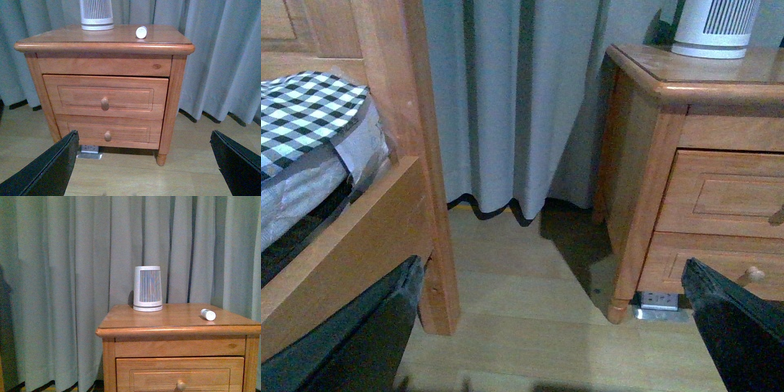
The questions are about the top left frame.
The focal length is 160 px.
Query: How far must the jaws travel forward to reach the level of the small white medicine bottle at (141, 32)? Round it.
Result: Approximately 42 cm.
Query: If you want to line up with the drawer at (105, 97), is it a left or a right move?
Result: Left.
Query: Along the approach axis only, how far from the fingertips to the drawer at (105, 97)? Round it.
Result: Approximately 37 cm.
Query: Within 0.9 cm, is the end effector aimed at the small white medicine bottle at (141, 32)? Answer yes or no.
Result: No.
